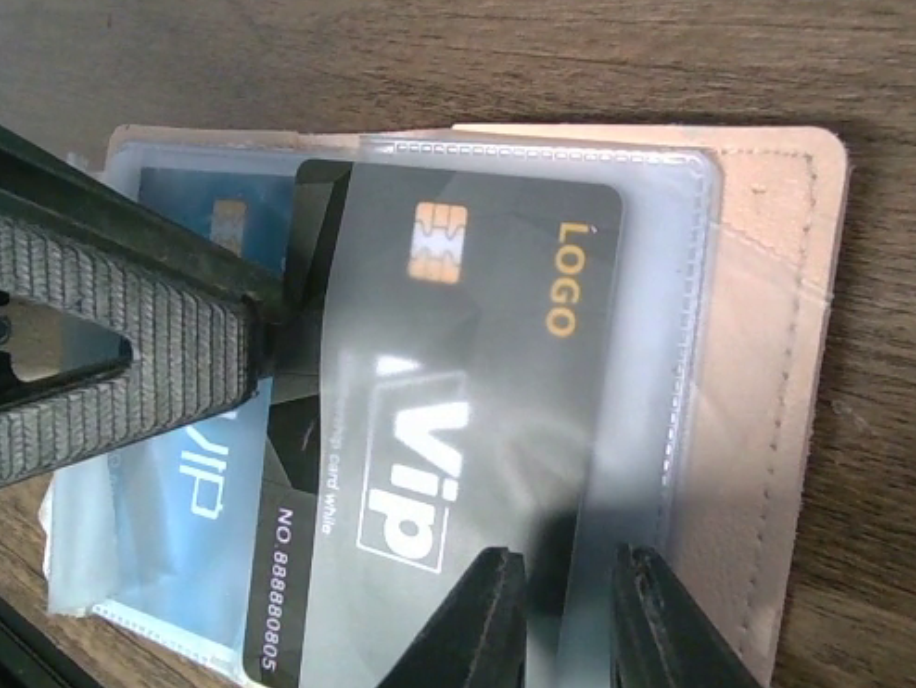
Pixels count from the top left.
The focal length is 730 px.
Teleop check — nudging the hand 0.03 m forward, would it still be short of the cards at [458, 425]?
No
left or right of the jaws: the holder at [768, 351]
Right
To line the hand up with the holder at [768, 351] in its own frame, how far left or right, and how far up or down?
Right: 0.024 m and up: 0.032 m
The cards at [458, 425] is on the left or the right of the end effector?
Left
